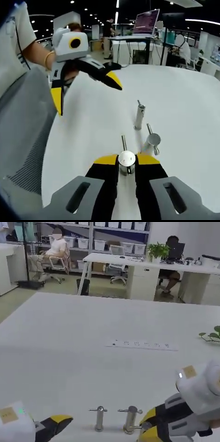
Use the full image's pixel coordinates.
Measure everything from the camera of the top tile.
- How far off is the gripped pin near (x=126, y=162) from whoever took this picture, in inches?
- approx. 3.8 in
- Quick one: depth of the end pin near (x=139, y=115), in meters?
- approx. 0.173 m
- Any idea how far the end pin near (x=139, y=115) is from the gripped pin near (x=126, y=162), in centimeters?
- approx. 9.9 cm
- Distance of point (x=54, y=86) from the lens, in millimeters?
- approx. 154 mm
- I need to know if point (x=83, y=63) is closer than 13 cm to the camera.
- no
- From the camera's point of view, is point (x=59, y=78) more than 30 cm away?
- no
